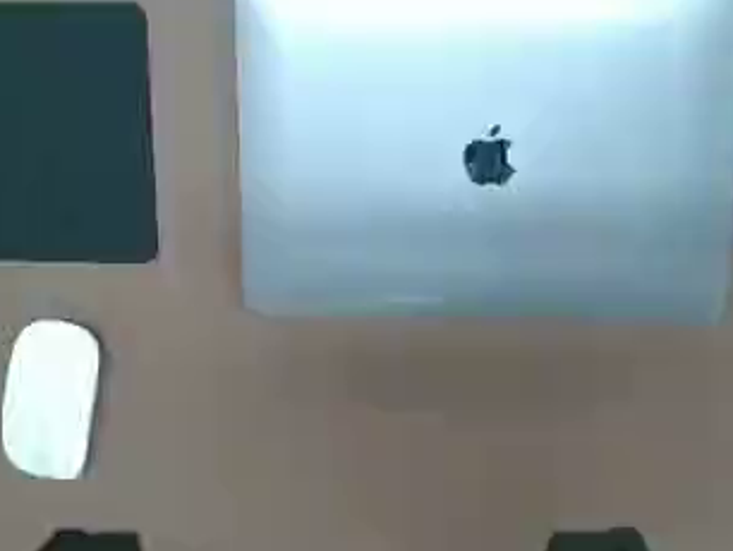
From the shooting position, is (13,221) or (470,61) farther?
(13,221)

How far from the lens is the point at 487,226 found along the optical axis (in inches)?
22.65

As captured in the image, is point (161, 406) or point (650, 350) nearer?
point (650, 350)

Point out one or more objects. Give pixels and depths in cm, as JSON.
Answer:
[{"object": "mouse", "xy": [51, 398], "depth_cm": 63.1}, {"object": "laptop", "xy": [494, 144], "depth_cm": 56.3}]

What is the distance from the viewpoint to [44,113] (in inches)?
23.31

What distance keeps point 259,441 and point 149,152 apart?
0.206m

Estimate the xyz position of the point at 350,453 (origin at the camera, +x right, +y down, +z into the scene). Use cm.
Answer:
(-1.0, 12.0, 63.0)

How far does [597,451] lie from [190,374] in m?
0.276

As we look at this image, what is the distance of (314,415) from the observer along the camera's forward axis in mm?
626

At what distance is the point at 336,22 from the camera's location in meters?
0.556

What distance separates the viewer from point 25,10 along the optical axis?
57.8 centimetres

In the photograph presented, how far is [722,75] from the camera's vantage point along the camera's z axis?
540mm

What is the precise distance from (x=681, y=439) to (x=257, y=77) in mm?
360

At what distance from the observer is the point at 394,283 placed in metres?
0.590

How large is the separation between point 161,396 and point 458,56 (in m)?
0.298

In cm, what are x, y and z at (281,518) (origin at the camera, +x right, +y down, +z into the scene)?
(-5.8, 16.8, 64.6)

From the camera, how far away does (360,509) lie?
0.639 m

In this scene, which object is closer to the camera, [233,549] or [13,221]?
[13,221]
